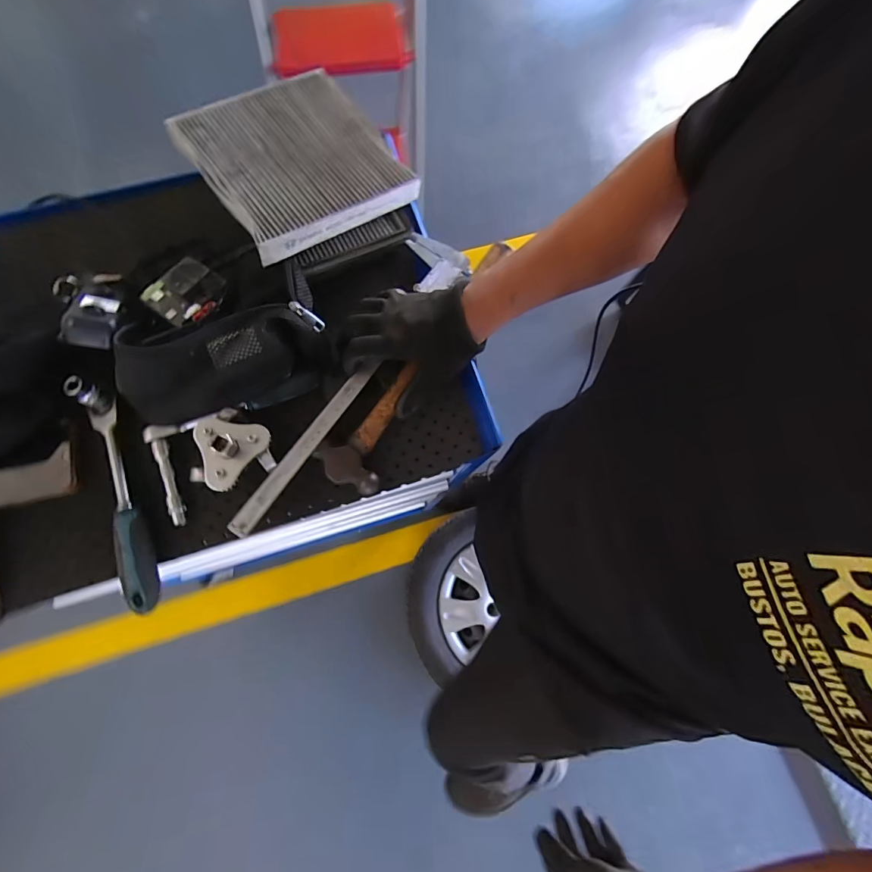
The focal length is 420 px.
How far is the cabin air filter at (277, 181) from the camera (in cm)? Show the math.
Edge pixels: (165, 122), (418, 197)
True size across the line of sight ≈ 30.1 cm
Apparent size = √((418 − 165)² + (197 − 122)²) = 264 px
Distance from the camera = focal length × true size ÷ apparent size = 420 × 30.1 ÷ 264 = 47.9 cm
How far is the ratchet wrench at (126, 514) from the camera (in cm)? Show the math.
Edge pixels: (79, 377), (147, 614)
True size across the line of sight ≈ 24.3 cm
Apparent size = √((147 − 79)² + (614 − 377)²) = 247 px
Distance from the camera = focal length × true size ÷ apparent size = 420 × 24.3 ÷ 247 = 41.3 cm
